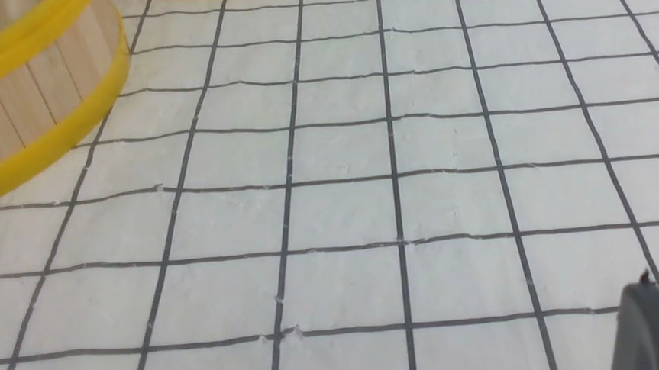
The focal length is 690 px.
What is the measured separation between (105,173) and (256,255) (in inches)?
3.72

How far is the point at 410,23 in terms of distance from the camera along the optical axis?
39.8cm

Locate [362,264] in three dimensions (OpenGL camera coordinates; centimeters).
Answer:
(1.3, -3.2, -27.8)

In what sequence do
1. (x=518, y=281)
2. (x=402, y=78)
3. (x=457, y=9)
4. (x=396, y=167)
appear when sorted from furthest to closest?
1. (x=457, y=9)
2. (x=402, y=78)
3. (x=396, y=167)
4. (x=518, y=281)

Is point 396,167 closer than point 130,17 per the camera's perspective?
Yes

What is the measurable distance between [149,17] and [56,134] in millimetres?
123

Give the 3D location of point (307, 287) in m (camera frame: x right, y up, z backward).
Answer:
(-0.009, -0.040, -0.274)

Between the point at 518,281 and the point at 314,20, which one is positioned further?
the point at 314,20

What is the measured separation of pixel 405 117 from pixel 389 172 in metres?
0.039

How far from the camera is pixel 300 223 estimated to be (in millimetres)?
298

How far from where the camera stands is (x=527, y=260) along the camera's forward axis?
0.268m

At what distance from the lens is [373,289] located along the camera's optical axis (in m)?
0.268

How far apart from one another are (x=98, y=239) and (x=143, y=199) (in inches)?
1.05

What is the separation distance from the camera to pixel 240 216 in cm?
30.5

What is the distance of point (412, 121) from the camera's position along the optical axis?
0.336m

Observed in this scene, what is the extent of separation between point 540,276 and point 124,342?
15.8 cm

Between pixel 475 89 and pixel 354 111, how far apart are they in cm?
6.3

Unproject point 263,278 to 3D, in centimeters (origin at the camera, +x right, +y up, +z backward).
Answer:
(-2.6, -3.7, -28.0)

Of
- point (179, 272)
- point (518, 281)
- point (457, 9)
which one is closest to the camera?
point (518, 281)

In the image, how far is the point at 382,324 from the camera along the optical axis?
257mm

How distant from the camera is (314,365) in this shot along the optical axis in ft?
0.815

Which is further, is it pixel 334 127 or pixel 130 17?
pixel 130 17

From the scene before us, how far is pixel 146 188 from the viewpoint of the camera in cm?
32.5
